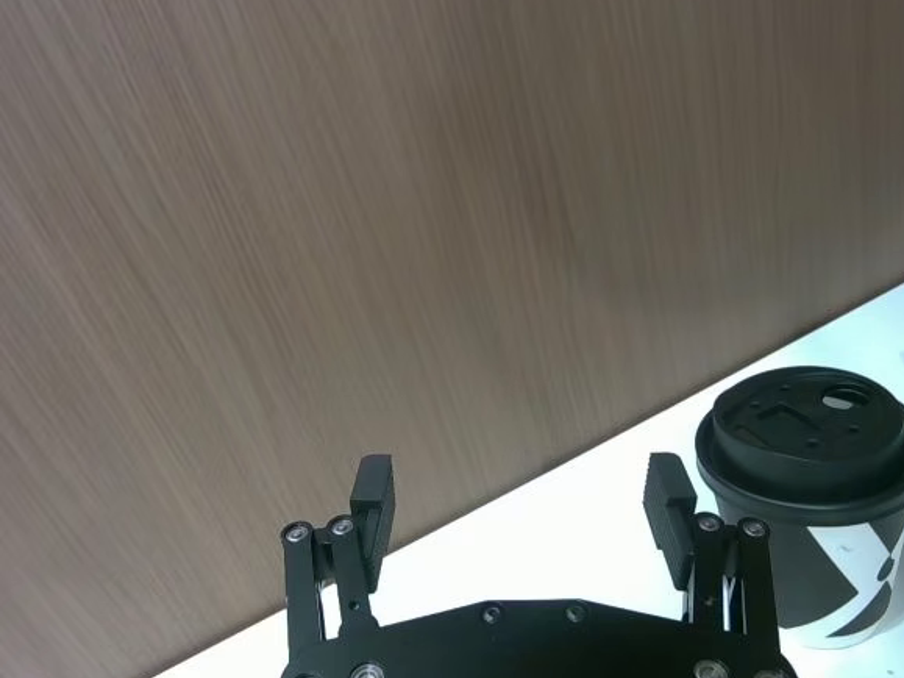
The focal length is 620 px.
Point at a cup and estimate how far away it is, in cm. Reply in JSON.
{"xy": [809, 450], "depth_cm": 23.3}
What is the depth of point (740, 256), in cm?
46.1
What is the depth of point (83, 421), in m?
0.306
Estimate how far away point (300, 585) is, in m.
0.145
